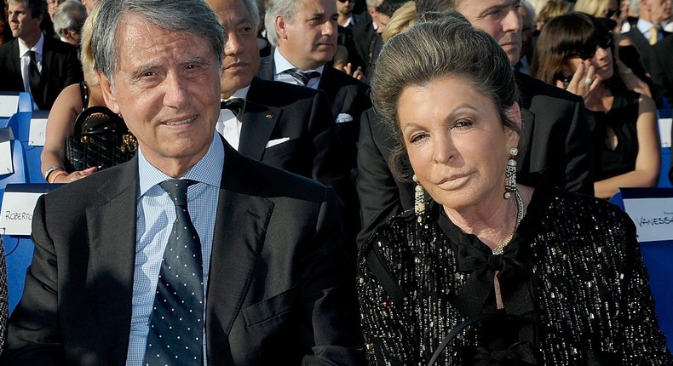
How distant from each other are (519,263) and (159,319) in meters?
1.03

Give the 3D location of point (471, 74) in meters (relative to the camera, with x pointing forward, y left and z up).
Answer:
(2.53, -0.38, 0.31)

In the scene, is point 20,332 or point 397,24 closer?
point 20,332

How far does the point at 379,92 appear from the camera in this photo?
2662mm

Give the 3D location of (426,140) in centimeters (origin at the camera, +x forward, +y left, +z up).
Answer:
(254, -26, 12)

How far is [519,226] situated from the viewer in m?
2.65

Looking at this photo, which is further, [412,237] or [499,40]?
[499,40]

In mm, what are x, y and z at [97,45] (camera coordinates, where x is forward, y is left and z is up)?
(2666, 715, 412)

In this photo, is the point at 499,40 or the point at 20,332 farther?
the point at 499,40

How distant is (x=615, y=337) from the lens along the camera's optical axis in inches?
99.5

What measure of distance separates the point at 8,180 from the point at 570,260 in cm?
265

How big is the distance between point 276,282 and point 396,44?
0.78m

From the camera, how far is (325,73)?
533 cm

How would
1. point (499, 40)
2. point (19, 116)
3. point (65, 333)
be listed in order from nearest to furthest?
point (65, 333), point (499, 40), point (19, 116)

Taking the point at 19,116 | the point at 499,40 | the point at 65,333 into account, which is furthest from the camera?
the point at 19,116

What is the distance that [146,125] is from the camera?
8.48ft

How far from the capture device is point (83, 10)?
30.2 ft

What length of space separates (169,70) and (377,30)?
6950 mm

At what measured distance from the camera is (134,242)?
8.34 ft

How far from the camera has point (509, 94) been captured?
102 inches

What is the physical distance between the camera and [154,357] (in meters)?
2.47

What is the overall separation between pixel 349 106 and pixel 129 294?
2.78 metres

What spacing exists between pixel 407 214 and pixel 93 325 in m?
0.98
